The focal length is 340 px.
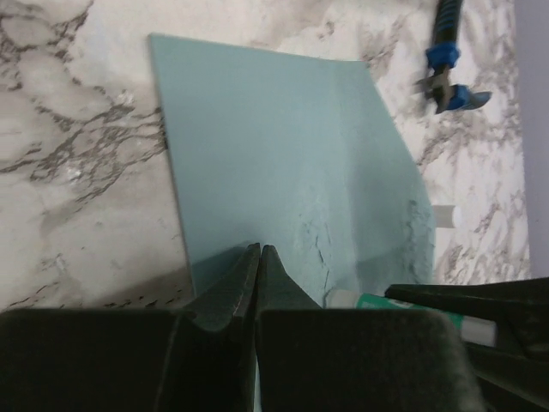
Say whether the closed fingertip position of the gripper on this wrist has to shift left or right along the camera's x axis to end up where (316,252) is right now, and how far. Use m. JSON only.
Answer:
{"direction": "right", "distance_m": 0.028}

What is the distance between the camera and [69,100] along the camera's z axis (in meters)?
0.105

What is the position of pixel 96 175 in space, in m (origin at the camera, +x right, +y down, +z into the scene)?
(-0.060, -0.012, 0.111)

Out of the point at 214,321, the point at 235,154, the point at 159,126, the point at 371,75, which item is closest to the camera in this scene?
the point at 214,321

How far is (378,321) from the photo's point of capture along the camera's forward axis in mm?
33

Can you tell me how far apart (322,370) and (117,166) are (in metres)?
0.109

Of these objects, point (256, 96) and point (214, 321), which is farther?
point (256, 96)

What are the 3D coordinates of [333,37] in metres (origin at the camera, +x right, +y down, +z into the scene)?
(0.033, -0.102, 0.197)

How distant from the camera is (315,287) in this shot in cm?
18.2

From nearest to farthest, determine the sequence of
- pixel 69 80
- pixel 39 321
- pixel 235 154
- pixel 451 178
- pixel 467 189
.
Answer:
pixel 39 321, pixel 69 80, pixel 235 154, pixel 451 178, pixel 467 189

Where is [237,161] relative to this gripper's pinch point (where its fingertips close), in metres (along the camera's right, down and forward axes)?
(-0.011, -0.040, 0.000)

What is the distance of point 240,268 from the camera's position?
0.369 ft

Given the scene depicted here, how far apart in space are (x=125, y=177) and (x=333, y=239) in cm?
11.7

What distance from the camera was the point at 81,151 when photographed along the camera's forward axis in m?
0.108

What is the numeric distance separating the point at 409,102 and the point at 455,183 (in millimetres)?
115

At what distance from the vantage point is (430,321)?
33 mm

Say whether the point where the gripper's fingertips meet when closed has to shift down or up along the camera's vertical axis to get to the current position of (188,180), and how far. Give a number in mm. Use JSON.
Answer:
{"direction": "up", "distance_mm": 31}

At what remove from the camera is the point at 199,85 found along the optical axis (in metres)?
0.137

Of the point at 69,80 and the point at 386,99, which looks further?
the point at 386,99

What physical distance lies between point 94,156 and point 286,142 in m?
0.089

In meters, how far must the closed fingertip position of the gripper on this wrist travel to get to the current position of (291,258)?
0.026

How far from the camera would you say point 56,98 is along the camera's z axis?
103mm

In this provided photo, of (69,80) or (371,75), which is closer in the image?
(69,80)

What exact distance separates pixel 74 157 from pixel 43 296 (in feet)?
0.144

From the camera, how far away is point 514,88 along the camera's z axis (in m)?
0.491

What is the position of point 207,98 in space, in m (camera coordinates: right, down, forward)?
(-0.029, -0.046, 0.139)

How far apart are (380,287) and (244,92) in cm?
15.1
